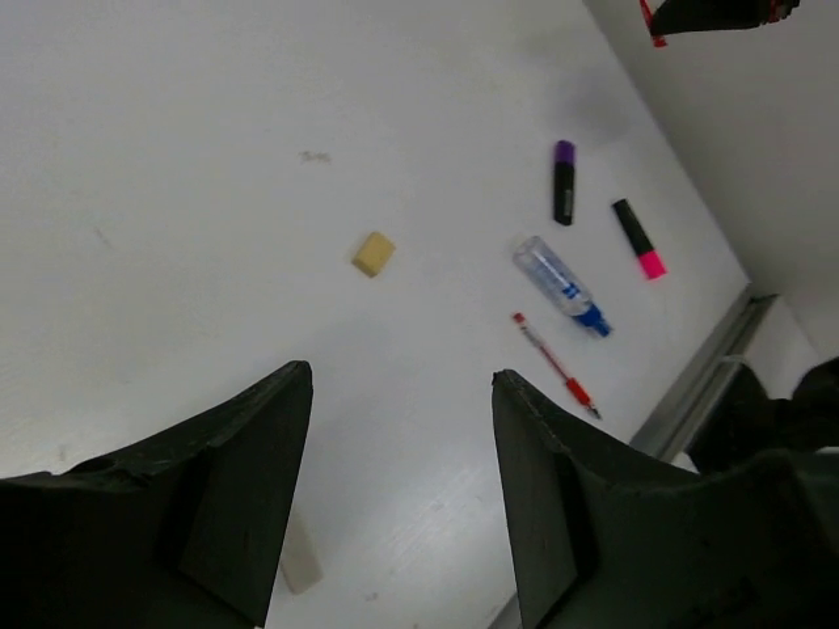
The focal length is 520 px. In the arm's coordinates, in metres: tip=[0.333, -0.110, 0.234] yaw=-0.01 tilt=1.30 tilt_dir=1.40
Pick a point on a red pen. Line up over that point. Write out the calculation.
Red pen: at (572, 385)
Going straight down, the gripper lands at: (239, 454)
Gap right in the image: about 0.301 m
Gap up in the image: about 0.084 m
Image right, in the arm's axes = (cos(yaw), sin(yaw)) = (cos(-0.01), sin(-0.01)) = (1.000, -0.010)
Image up, in the arm's axes = (-sin(yaw), cos(yaw)) = (0.010, 1.000)
Move = gap right * image right + gap up * image up = 0.301 * (1.000, -0.010) + 0.084 * (0.010, 1.000) = (0.302, 0.081) m
Target = tip + move = (0.333, -0.110) + (0.302, 0.081) = (0.635, -0.029) m
Distance to move = sqrt(0.302^2 + 0.081^2) = 0.313 m
Lined up to begin with (within 0.02 m)? 0.313 >= 0.02, so no
